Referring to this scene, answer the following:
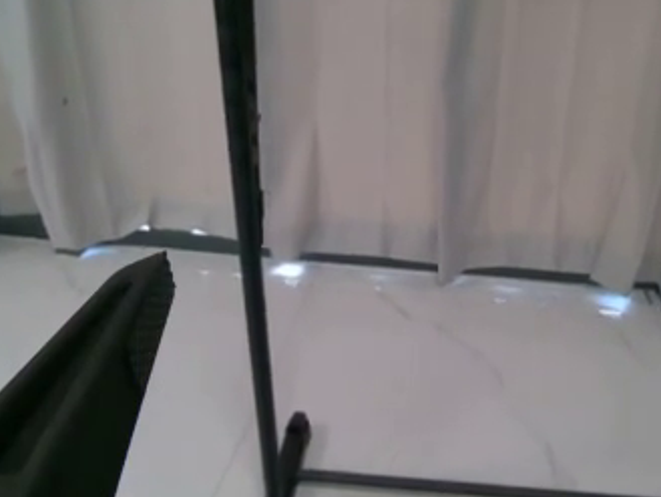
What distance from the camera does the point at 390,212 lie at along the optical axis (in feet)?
5.186

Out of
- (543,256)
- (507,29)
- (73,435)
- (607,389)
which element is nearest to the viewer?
(73,435)

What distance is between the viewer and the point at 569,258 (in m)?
1.528

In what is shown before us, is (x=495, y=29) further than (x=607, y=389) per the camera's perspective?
Yes

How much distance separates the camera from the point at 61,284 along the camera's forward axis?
156.0cm

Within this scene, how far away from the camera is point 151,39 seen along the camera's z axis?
149.0 cm

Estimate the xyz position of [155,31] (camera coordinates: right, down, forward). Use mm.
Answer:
(-376, -471, 1477)

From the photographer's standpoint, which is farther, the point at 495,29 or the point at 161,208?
the point at 161,208

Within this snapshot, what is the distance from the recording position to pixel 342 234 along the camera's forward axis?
1627 mm

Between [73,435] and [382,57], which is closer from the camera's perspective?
[73,435]

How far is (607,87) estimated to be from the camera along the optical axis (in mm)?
1357

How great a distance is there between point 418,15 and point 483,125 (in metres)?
0.272

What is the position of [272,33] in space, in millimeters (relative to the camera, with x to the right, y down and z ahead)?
(-118, -452, 1419)

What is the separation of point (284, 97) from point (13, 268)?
30.83 inches

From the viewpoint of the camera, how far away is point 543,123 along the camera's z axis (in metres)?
1.422

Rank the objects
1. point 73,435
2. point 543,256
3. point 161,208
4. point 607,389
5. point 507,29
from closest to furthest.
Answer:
point 73,435
point 607,389
point 507,29
point 543,256
point 161,208

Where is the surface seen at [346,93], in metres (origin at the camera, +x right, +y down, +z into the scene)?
(0.040, -0.341, 1.473)

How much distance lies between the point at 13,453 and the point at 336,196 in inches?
57.39

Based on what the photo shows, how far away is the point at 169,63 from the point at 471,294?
2.830 feet

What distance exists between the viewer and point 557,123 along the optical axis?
1415 millimetres

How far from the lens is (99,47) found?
1.522m

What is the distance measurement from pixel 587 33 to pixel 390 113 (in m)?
0.437

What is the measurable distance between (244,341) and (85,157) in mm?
643
